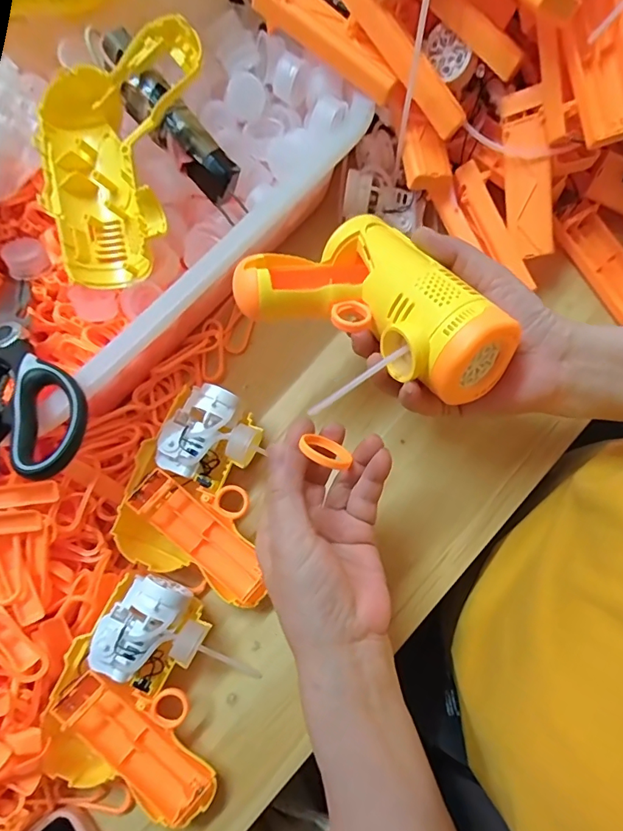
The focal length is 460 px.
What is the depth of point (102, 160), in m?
0.29
